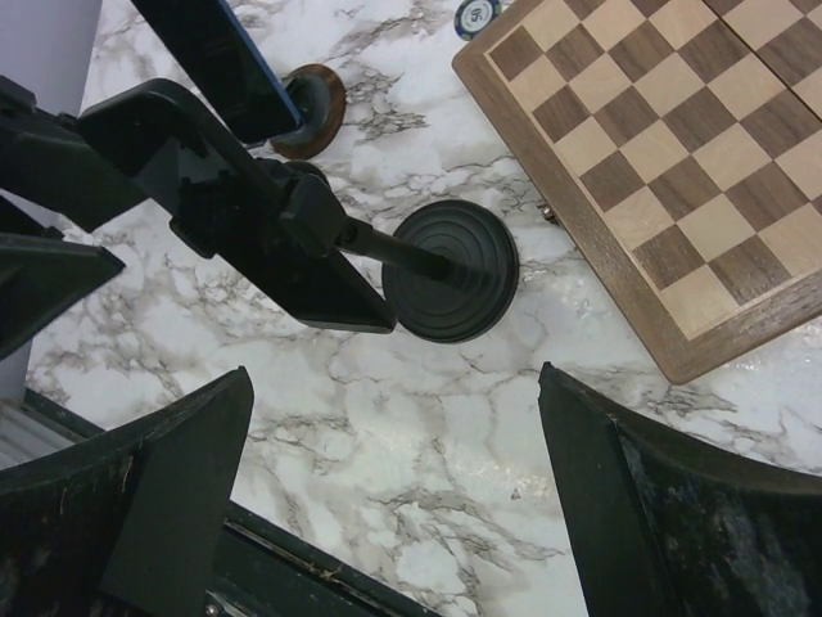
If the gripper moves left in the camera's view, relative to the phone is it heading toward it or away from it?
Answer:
toward it
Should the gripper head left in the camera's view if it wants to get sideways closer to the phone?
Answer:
yes
